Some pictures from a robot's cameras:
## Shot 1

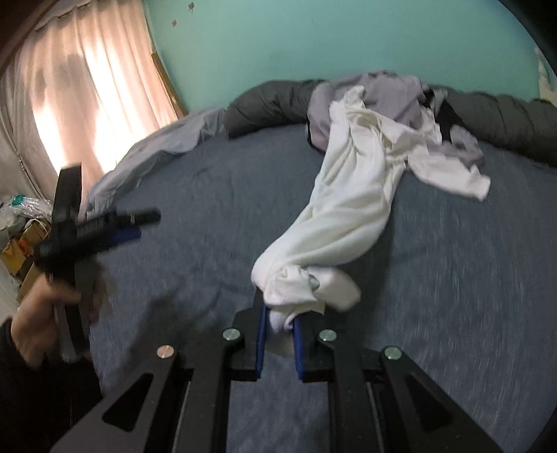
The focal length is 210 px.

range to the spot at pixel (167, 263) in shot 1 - 14 inches
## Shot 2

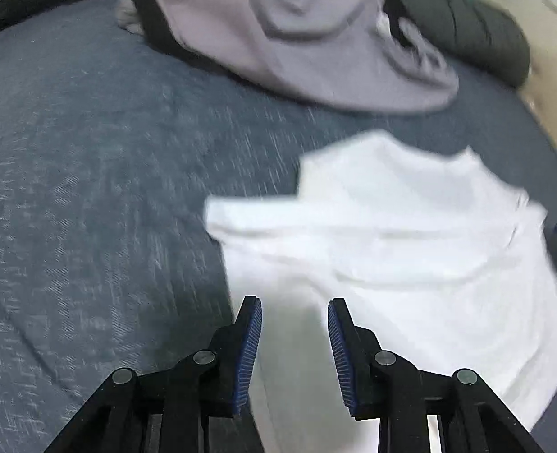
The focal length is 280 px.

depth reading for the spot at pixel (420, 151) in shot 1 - 15 inches
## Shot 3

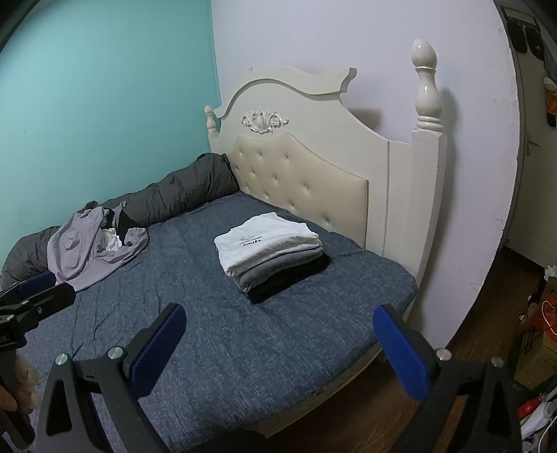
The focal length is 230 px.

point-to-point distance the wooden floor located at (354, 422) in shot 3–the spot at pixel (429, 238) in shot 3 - 25 inches
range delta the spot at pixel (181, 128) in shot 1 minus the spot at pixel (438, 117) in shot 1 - 29 inches
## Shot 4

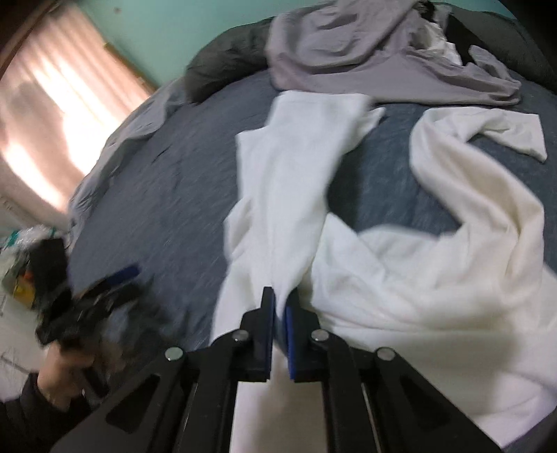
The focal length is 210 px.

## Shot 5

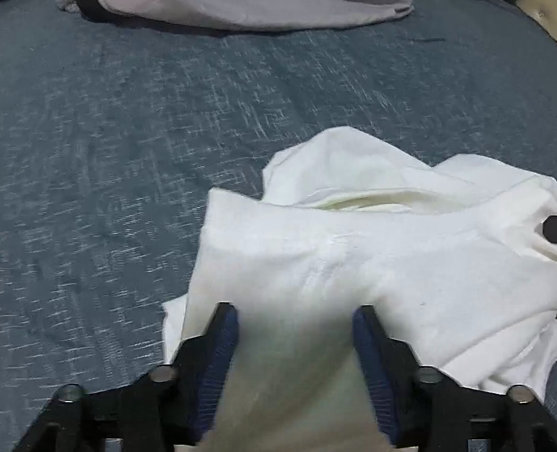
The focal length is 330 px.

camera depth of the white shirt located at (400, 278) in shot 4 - 4 inches
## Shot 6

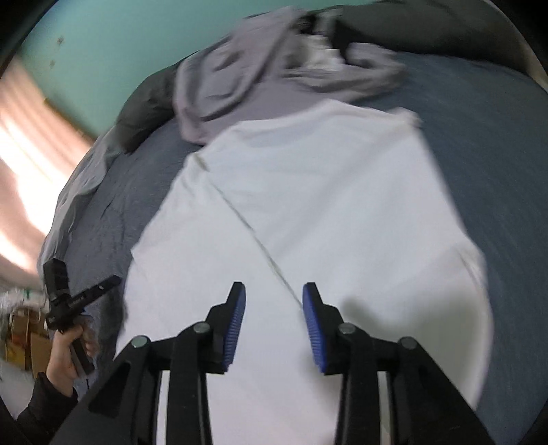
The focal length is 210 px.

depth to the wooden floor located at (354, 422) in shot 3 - 20 inches
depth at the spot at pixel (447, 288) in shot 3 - 18 inches
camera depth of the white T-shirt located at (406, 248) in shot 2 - 7 inches
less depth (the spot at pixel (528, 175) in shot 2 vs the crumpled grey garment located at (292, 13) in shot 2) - the crumpled grey garment located at (292, 13) in shot 2
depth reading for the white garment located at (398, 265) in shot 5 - 5 inches
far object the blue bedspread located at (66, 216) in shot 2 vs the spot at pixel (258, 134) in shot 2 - the spot at pixel (258, 134) in shot 2
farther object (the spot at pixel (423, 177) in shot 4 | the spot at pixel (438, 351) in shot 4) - the spot at pixel (423, 177) in shot 4
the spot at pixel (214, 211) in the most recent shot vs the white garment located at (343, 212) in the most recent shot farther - the spot at pixel (214, 211) in the most recent shot
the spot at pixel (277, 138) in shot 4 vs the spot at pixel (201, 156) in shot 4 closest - the spot at pixel (277, 138) in shot 4
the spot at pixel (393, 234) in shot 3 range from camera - 20 inches
